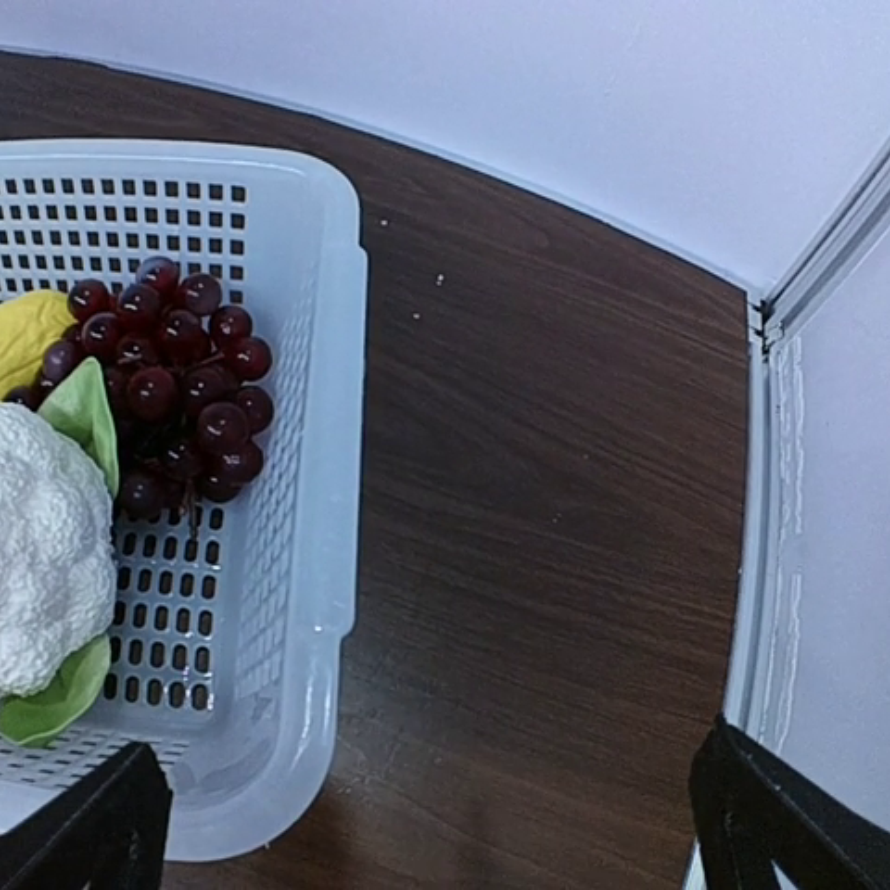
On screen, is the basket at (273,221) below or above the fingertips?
above
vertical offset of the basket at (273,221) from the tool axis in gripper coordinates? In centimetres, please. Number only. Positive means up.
7.1
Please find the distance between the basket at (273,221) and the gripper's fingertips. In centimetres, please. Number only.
23.7
